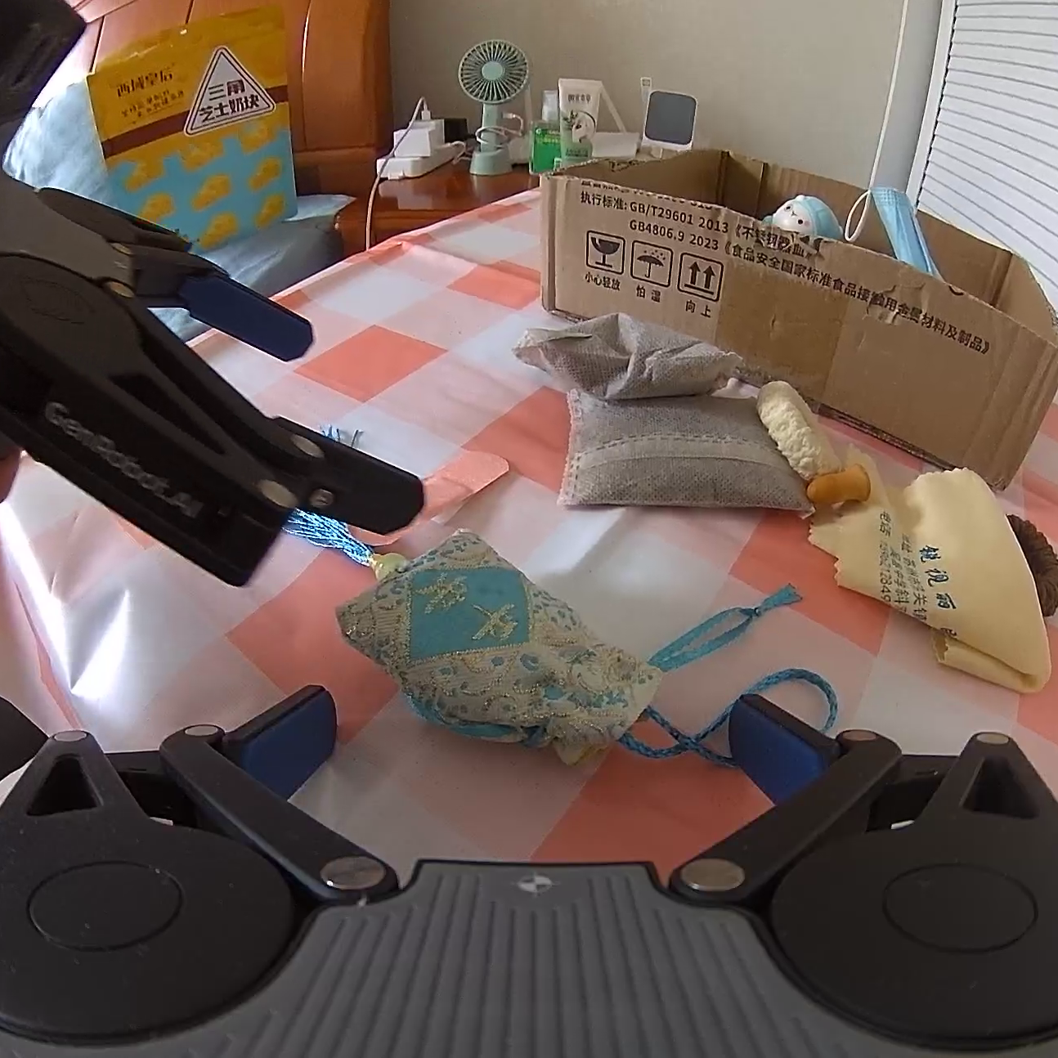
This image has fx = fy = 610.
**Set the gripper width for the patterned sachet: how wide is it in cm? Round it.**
4 cm

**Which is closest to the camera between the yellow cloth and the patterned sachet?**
the patterned sachet

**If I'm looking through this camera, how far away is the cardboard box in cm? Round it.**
20 cm

